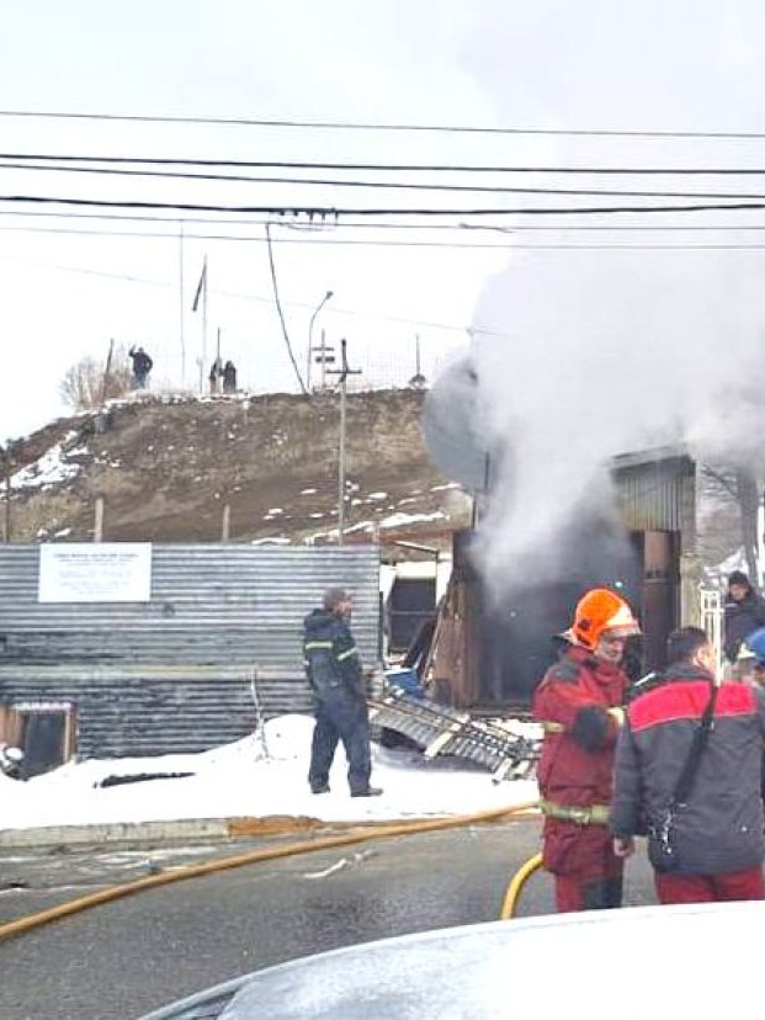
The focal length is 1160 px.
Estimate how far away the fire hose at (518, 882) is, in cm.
559.4
